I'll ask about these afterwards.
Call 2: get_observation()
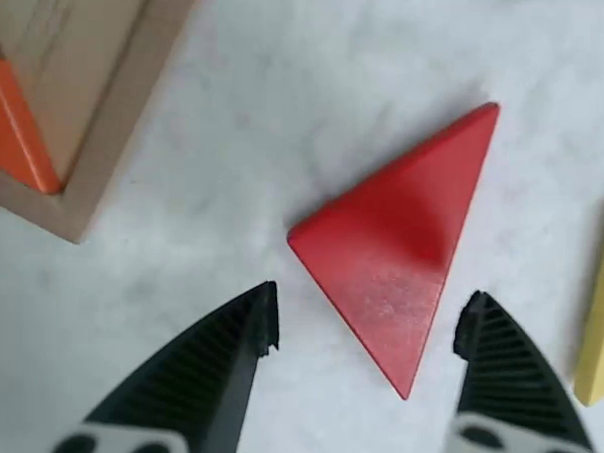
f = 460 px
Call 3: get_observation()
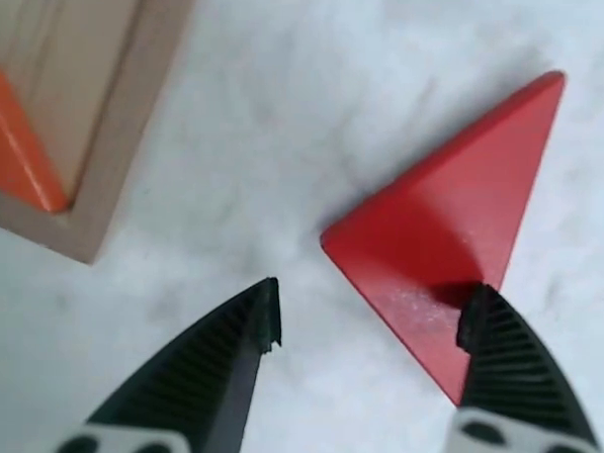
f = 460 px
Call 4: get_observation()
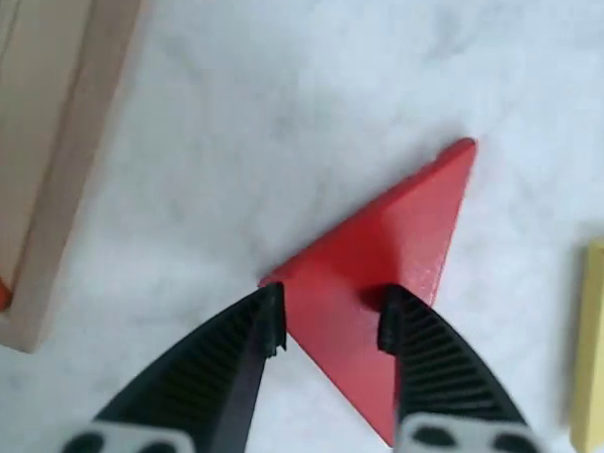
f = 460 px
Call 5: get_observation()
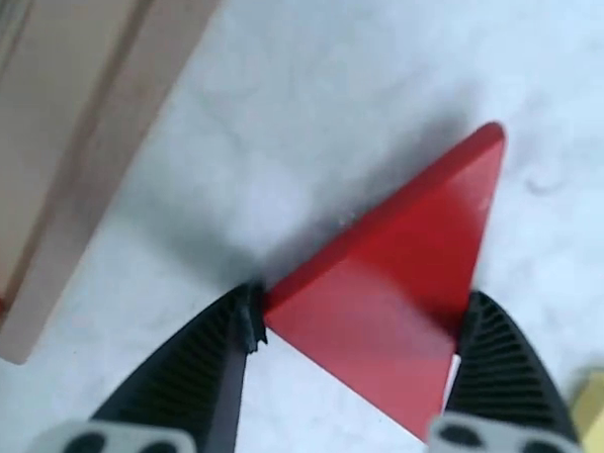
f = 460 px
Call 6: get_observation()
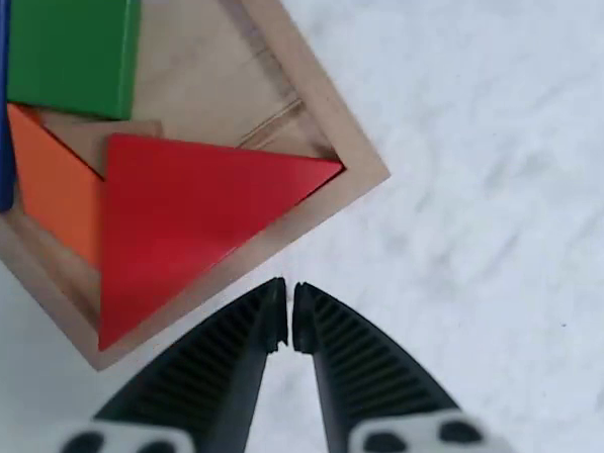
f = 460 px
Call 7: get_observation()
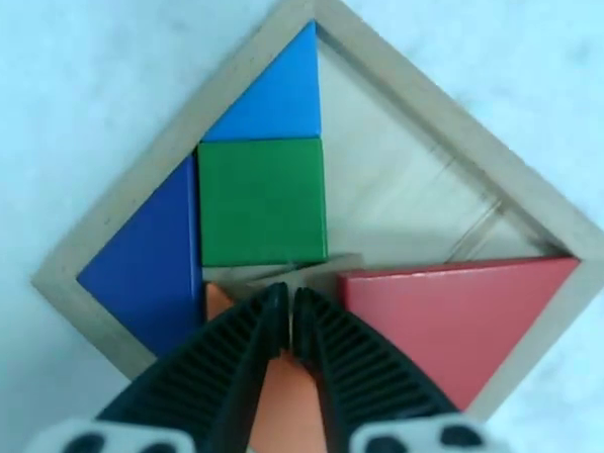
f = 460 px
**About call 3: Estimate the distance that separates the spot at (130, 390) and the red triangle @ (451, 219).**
9.0 cm

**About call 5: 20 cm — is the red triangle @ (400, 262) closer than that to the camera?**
Yes

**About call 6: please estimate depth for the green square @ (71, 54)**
14.8 cm

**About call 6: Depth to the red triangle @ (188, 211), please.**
15.2 cm

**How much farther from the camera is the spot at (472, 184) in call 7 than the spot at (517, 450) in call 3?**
8.0 cm

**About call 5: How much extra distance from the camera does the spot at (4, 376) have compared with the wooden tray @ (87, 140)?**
4.5 cm

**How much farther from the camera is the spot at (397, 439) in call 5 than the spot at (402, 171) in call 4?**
3.4 cm

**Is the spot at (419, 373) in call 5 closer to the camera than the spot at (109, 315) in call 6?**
Yes

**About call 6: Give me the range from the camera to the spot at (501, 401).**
17.9 cm

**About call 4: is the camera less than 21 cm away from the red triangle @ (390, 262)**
Yes

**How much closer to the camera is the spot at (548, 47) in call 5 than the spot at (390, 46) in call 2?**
3.9 cm

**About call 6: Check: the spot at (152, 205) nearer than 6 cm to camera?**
No

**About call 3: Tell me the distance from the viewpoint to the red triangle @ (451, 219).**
12.6 cm

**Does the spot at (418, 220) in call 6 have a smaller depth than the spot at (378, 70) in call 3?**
No

